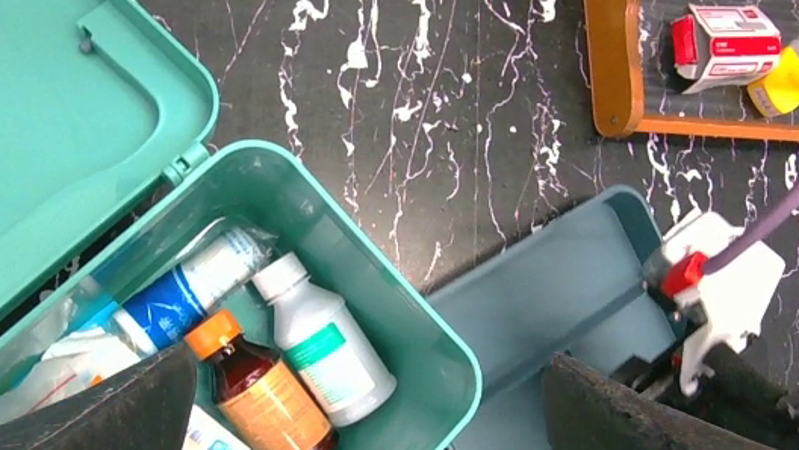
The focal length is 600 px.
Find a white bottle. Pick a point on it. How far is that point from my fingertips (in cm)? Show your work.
Where the fingertips would meet: pixel (364, 364), depth ≈ 14.9 cm
White bottle: pixel (330, 353), depth ≈ 32.5 cm
Ahead = object depth - fingertip depth = 32.5 - 14.9 = 17.6 cm
Right of the fingertips ≈ -2.1 cm
Down from the fingertips ≈ 1.6 cm
Straight-line distance = √(ahead² + right² + down²) = √(17.6² + (-2.1)² + 1.6²) = 17.8 cm
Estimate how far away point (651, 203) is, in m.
0.46
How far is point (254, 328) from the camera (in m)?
0.35
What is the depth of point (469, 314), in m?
0.40
